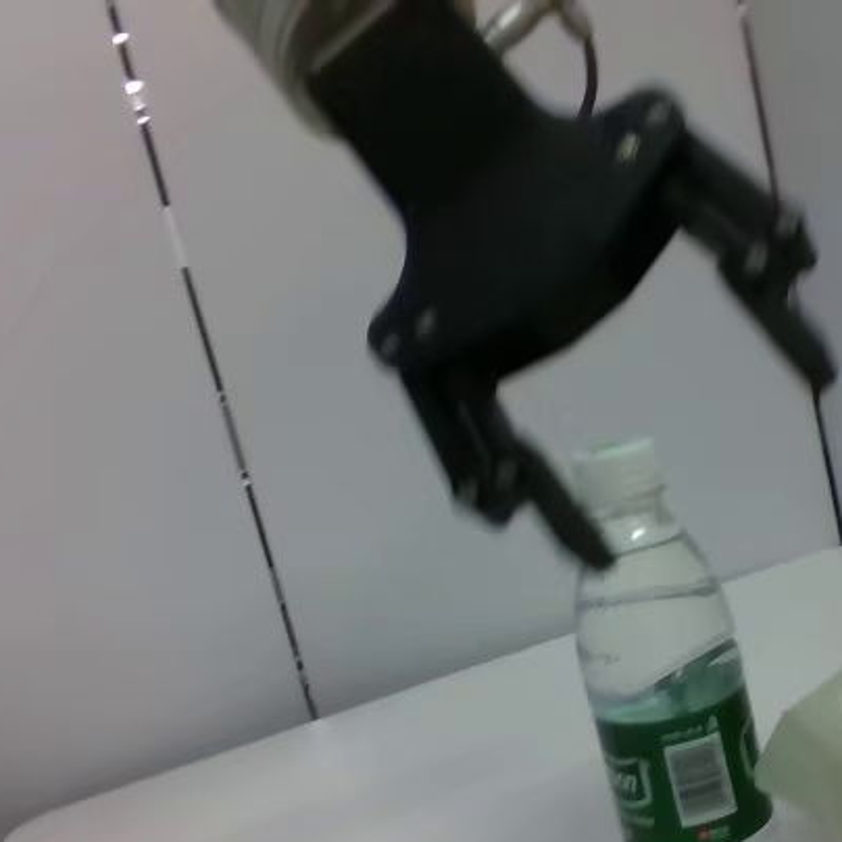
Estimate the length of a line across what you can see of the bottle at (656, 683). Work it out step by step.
Actual size ≈ 5.7 cm
Endpoints: (590, 699), (740, 665)
Size in pixels = √((740 − 590)² + (699 − 665)²) = 154 px
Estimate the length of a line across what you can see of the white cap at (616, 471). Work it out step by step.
Actual size ≈ 2.1 cm
Endpoints: (610, 444), (624, 501)
Size in pixels = √((624 − 610)² + (501 − 444)²) = 59 px
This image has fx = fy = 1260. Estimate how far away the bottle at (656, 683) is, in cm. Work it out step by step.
Depth = focal length × actual size / size in pixels = 1260 × 5.7 / 154 = 46.6 cm
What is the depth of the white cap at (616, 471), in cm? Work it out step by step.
Depth = focal length × actual size / size in pixels = 1260 × 2.1 / 59 = 44.8 cm
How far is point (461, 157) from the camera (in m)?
0.333
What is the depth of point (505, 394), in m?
0.858
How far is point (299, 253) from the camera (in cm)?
80.9
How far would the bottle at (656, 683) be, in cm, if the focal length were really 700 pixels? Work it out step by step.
Depth = focal length × actual size / size in pixels = 700 × 5.7 / 154 = 25.9 cm
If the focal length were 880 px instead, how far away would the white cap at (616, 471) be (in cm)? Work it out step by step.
Depth = focal length × actual size / size in pixels = 880 × 2.1 / 59 = 31.3 cm
